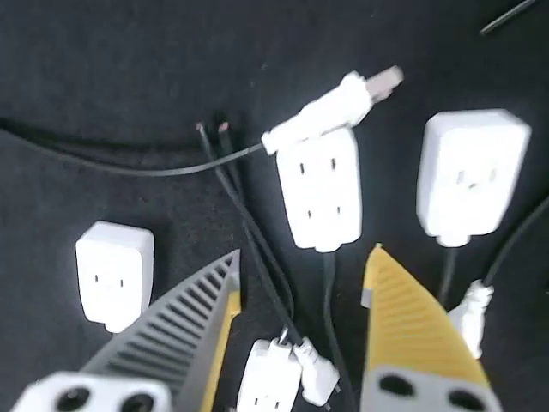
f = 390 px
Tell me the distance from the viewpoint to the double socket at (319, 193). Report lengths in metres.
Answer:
0.151 meters or so.
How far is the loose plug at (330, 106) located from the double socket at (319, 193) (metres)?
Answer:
About 0.033 meters.
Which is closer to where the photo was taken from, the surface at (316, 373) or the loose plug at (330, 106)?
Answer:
The loose plug at (330, 106) is closer to the camera.
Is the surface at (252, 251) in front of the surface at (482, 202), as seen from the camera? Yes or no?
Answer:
no
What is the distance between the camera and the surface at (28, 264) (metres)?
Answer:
The depth is 0.198 meters.
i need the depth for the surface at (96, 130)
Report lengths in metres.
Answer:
Depth: 0.160 meters.
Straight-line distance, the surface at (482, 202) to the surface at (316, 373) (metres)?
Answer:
I get 0.124 meters.
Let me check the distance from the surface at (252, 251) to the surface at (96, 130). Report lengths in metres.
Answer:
approx 0.086 meters
